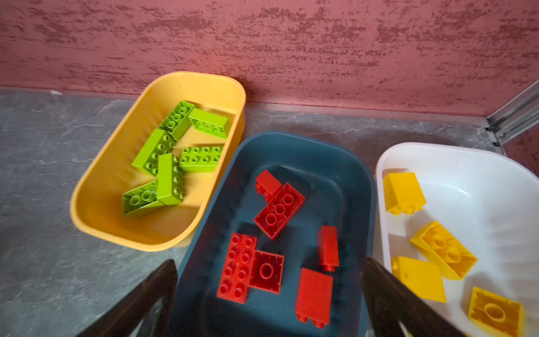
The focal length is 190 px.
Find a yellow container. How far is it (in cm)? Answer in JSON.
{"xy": [163, 227], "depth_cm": 25.8}
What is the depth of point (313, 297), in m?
0.187
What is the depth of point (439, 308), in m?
0.201
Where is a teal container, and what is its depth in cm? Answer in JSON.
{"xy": [321, 163], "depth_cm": 25.4}
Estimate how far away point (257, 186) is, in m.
0.249
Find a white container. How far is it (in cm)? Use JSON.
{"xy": [481, 189], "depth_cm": 23.6}
